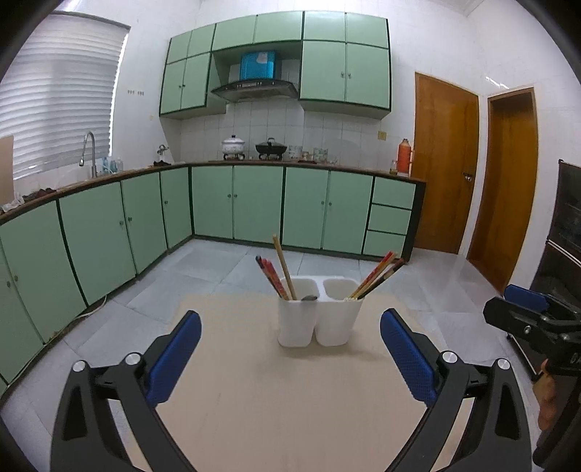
Q1. what depth is the white two-compartment holder at column 316, row 320 at
Answer in m. Leave out the unit.
A1. 0.37

Q2. please estimate depth for the spoon at column 309, row 298
Answer in m. Leave out the unit.
A2. 0.34

Q3. Which one is closer to the lens, point column 411, row 98 or the beige table at column 283, row 407, in this image?
A3. beige table at column 283, row 407

Q4. quick q: point column 447, row 262 farther from cam than point column 328, row 364? Return a boolean.
A4. True

